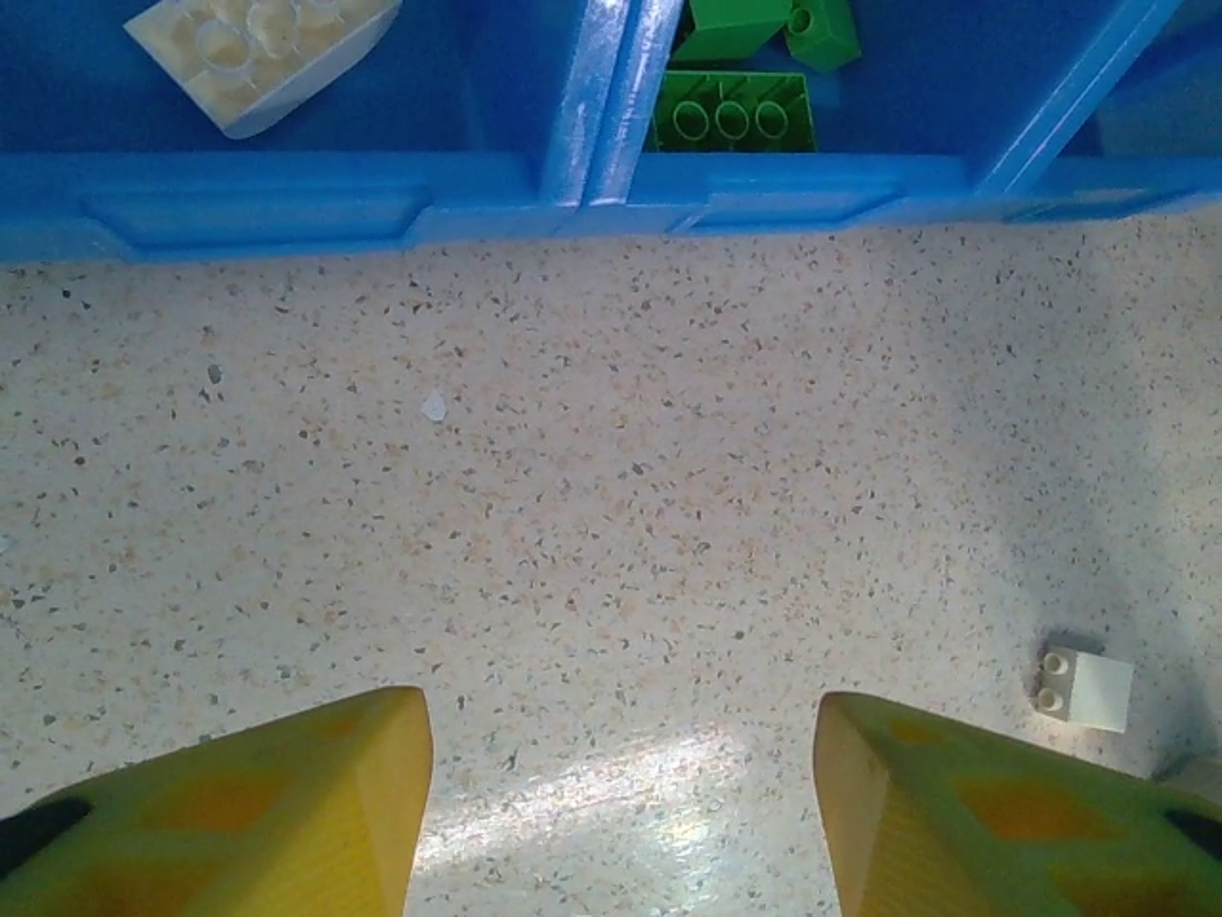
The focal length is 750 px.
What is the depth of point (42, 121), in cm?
19.6
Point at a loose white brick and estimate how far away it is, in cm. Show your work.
Pixel: (1087, 690)
Edge pixels: (1077, 725), (1092, 654)
Size in pixels = sqrt((1092 - 1077)**2 + (725 - 654)**2) = 73 px
Real size ~ 3.2 cm
Distance = focal length * real size / size in pixels = 750 * 3.2 / 73 = 32.9 cm
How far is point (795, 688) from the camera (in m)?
0.286
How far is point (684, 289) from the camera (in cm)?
27.1
